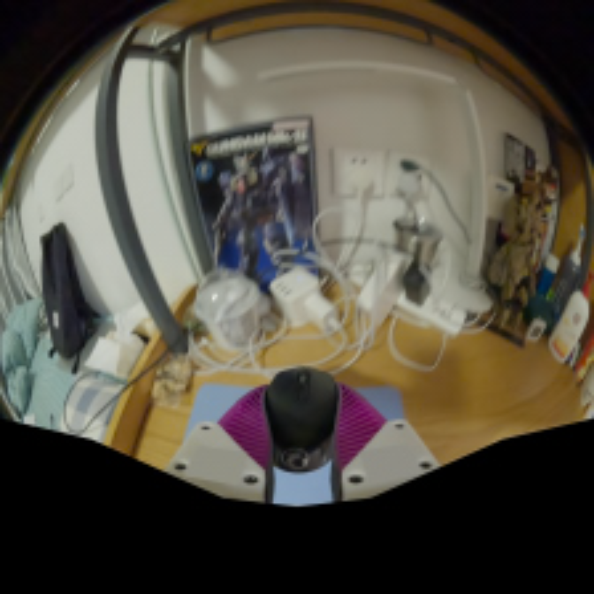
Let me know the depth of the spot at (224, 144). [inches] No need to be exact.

Looks like 11 in.

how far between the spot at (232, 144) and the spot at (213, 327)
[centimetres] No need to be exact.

Straight line: 26 cm.

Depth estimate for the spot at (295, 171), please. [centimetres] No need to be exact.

29 cm or so.

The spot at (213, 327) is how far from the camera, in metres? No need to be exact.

I'd say 0.30 m.

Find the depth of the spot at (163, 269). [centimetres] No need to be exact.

The depth is 50 cm.

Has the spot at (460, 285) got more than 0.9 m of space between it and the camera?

no

